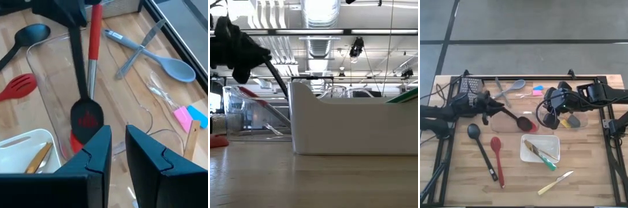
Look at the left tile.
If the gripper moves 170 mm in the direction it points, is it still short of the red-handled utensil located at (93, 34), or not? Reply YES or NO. YES
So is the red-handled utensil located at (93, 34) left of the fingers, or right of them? left
